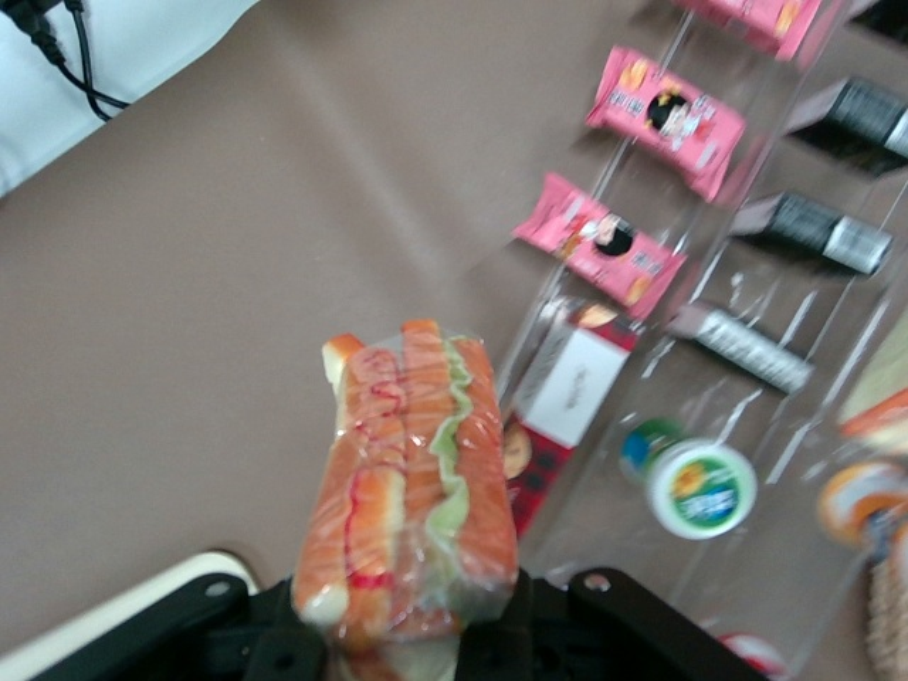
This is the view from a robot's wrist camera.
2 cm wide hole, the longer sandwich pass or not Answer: No.
